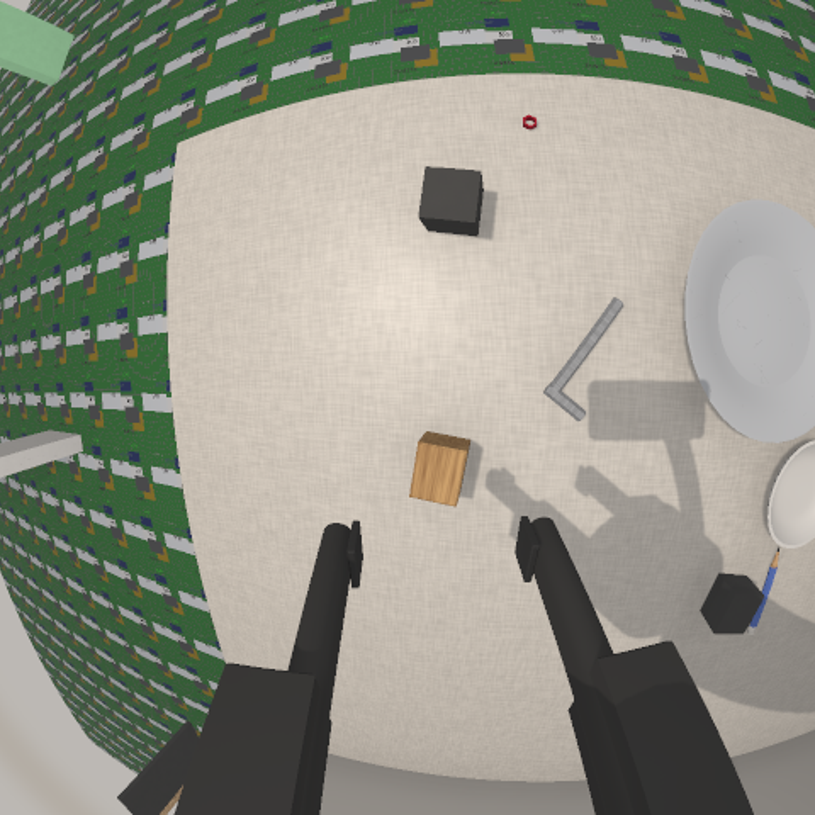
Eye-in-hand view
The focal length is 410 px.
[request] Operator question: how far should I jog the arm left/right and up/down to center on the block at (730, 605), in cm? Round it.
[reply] The move is 24 cm to the right and 14 cm down.
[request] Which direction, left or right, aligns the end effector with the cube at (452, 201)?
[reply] Right.
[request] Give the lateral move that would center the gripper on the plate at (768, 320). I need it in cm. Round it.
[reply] Maybe 26 cm to the right.
